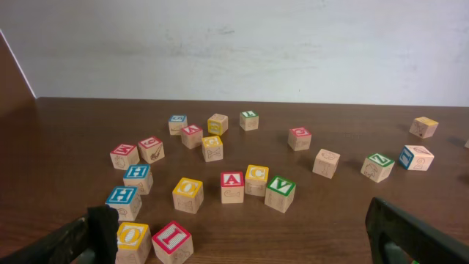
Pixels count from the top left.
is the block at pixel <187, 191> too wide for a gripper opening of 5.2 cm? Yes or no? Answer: No.
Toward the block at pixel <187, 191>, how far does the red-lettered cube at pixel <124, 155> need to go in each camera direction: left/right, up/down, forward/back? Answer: 11.0 cm right, 4.0 cm down, 6.5 cm back.
